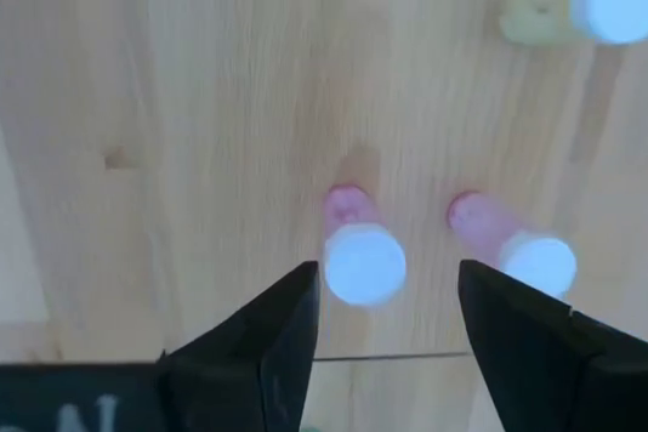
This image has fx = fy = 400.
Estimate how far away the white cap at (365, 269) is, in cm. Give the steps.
Real span ≈ 2.7 cm
Edges: (365, 223), (365, 305)
Span in pixels = 305 - 223 = 82 px
Distance from the camera = focal length × real span / span in pixels = 400 × 2.7 / 82 = 13.2 cm
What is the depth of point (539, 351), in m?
0.068
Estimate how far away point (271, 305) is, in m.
0.079
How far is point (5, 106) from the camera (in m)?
0.194
